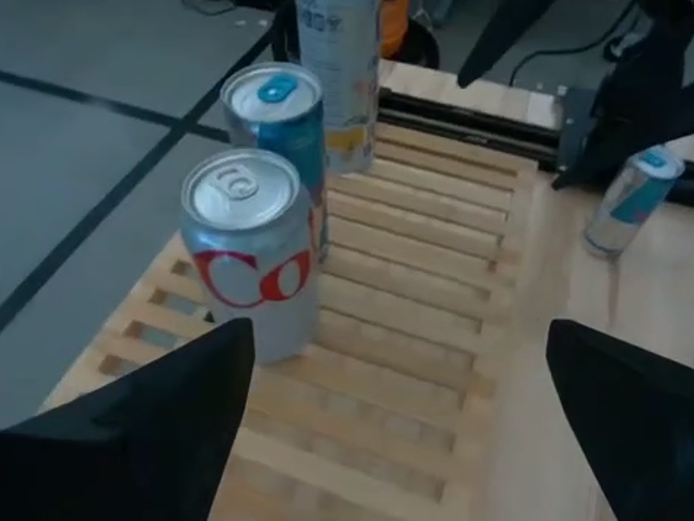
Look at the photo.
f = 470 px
Relative to my fingertips, how far to the side is the silver-and-red can at (252, 251)? Answer: left: 6.1 cm
What is the projected distance from the fingertips to the silver-and-red can at (252, 251) along the approach direction? Answer: ~10.0 cm
